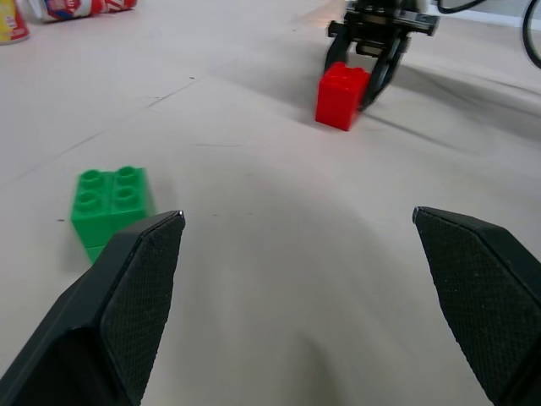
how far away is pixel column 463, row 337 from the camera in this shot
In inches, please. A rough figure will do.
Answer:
Around 3 in.
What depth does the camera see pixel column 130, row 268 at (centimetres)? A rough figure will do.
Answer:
Around 7 cm.
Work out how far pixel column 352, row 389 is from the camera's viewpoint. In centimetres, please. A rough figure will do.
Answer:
Around 13 cm.
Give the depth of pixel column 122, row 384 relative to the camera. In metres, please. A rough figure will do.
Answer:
Around 0.06 m.
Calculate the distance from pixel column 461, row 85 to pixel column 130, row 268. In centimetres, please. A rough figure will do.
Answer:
Around 40 cm.
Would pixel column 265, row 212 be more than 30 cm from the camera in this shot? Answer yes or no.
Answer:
No.
